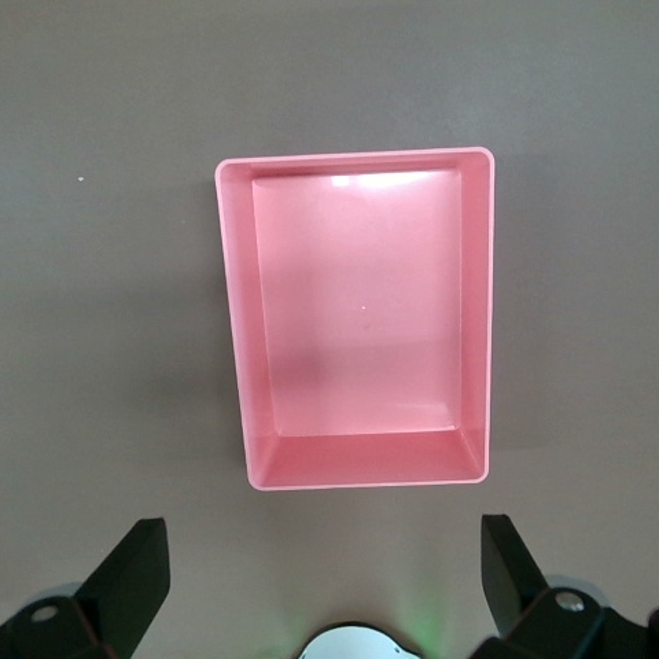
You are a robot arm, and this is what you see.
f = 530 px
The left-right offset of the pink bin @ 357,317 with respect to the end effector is 0.5 in to the right.
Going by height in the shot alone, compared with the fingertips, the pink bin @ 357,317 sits higher.
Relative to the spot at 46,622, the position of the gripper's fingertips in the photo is higher.
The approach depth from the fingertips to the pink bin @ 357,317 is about 17.0 in.
